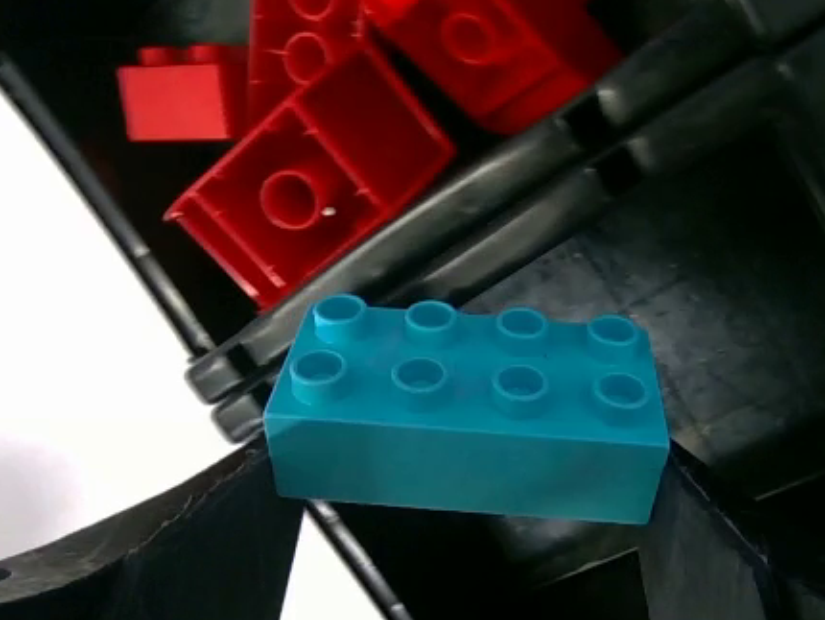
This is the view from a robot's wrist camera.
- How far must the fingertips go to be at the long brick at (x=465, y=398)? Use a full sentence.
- Distance from the claw tips to the long brick at (x=465, y=398) is estimated at 2.8 cm.
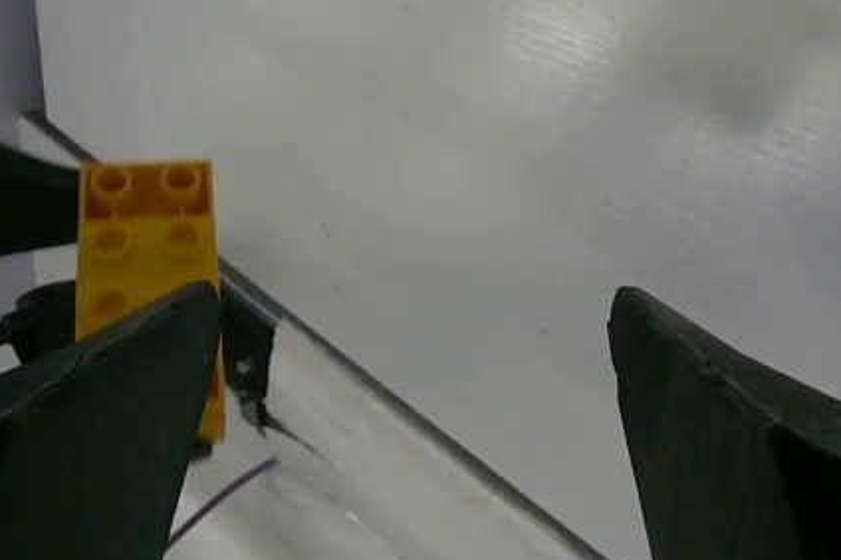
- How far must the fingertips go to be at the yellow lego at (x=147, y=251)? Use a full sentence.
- Distance from the claw tips to the yellow lego at (x=147, y=251) is estimated at 7.2 cm.
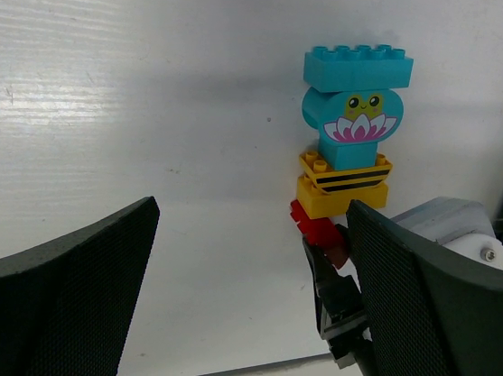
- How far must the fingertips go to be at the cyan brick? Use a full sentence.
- Distance from the claw tips to the cyan brick is estimated at 11.5 cm.
